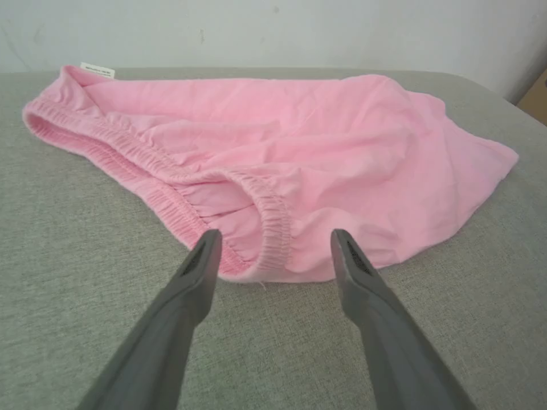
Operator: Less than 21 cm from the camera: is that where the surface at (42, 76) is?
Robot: nope
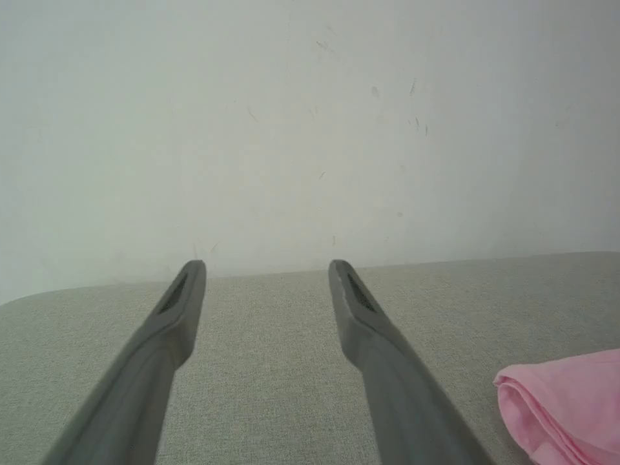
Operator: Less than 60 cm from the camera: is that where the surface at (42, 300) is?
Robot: yep
